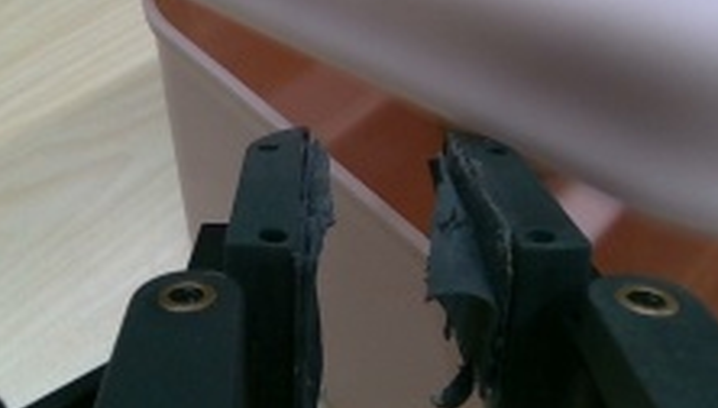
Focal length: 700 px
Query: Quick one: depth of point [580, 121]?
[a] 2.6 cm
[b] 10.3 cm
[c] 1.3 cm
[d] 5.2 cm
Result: b
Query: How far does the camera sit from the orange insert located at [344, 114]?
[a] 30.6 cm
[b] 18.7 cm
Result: a
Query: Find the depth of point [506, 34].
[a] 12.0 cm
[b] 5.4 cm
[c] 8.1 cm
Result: a
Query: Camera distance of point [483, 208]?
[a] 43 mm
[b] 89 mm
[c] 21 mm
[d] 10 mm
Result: b
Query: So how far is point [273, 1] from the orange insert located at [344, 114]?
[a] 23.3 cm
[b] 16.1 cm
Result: b
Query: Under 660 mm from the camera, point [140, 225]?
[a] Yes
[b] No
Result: a
